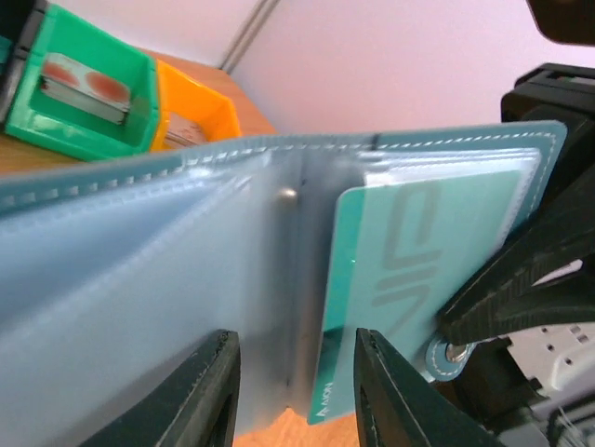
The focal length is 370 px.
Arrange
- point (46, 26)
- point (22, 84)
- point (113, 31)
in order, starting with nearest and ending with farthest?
point (22, 84), point (46, 26), point (113, 31)

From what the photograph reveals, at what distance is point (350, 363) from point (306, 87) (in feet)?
2.51

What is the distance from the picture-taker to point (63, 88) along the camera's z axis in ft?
1.36

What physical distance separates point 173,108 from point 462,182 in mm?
514

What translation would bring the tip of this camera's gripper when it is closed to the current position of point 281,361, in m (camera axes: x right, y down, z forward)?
(-0.005, 0.007, 0.010)

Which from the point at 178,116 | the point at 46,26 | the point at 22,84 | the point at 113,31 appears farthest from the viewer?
the point at 113,31

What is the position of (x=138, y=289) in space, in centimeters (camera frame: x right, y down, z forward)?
(-3.2, 1.4, 7.4)

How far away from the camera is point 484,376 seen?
0.40 meters

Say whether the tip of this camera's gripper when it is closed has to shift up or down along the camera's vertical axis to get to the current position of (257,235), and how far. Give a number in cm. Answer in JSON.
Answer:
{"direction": "up", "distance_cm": 3.1}

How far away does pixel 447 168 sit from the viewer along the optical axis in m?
0.08

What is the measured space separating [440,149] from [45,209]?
7.9cm

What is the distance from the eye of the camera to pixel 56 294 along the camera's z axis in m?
0.07

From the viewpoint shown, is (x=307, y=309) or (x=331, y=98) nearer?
(x=307, y=309)

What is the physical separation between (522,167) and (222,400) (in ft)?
0.31

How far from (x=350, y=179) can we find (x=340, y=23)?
772mm

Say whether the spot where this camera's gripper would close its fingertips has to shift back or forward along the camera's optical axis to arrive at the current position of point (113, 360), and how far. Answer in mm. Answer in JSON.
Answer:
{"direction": "back", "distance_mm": 19}

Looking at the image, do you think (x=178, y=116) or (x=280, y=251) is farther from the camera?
(x=178, y=116)

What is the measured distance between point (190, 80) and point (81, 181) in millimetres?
492

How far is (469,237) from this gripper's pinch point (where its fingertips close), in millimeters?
55

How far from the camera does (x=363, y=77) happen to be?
73.0cm

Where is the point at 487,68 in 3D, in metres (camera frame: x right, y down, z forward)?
(0.337, -0.265, 0.629)

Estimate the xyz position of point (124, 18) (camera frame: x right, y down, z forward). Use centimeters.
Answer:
(-29.2, -34.6, 61.7)

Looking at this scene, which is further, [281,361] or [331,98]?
[331,98]

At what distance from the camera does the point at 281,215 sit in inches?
3.23

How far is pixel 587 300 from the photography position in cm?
11.9

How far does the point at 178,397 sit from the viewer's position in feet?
0.20

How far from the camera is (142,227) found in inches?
2.77
